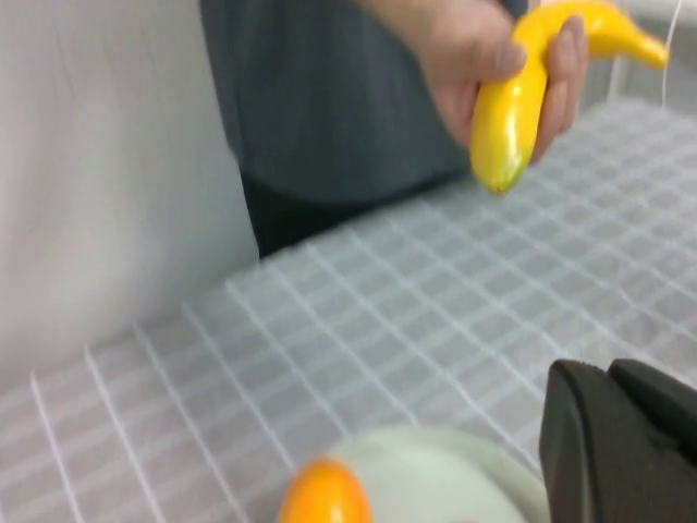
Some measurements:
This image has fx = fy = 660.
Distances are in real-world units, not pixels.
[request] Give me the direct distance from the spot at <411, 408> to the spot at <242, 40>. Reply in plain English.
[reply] Measured point to point, the spot at <411, 408> and the spot at <242, 40> are 389 millimeters apart.
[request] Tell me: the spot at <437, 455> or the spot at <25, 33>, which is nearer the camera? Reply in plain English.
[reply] Of the spot at <437, 455> and the spot at <25, 33>, the lower depth value goes to the spot at <437, 455>.
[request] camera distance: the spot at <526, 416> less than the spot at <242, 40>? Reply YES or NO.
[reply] YES
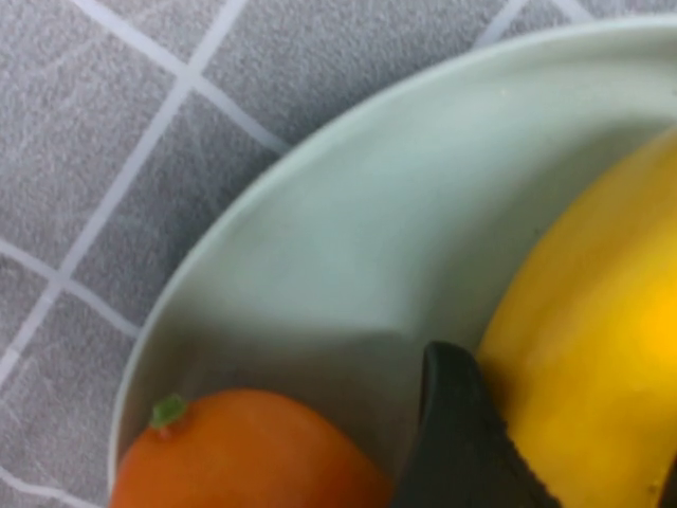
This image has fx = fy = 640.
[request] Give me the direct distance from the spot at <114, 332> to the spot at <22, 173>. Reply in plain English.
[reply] Measured point to point, the spot at <114, 332> and the spot at <22, 173> are 40 millimeters apart.
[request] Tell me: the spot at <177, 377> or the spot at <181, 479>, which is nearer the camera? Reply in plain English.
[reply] Of the spot at <177, 377> and the spot at <181, 479>, the lower depth value goes to the spot at <181, 479>.
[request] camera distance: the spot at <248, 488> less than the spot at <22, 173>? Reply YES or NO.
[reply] YES
